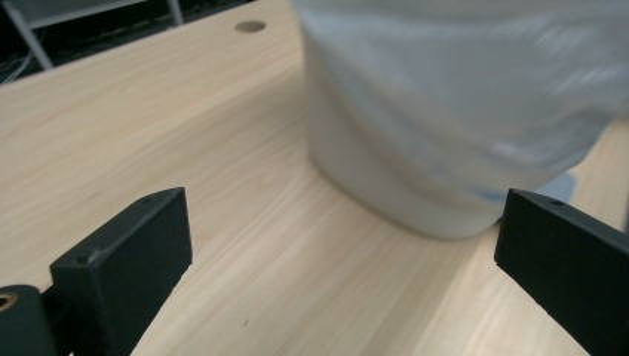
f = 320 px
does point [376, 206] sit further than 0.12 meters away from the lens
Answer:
Yes
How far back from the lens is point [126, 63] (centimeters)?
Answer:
Estimated at 42.7 centimeters.
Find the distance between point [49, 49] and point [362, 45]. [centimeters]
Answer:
Around 248.1 centimeters, point to point.
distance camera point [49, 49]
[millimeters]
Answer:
Its depth is about 1912 millimeters.
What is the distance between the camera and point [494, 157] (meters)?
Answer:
Close to 0.156 meters.
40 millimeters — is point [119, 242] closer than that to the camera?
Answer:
No
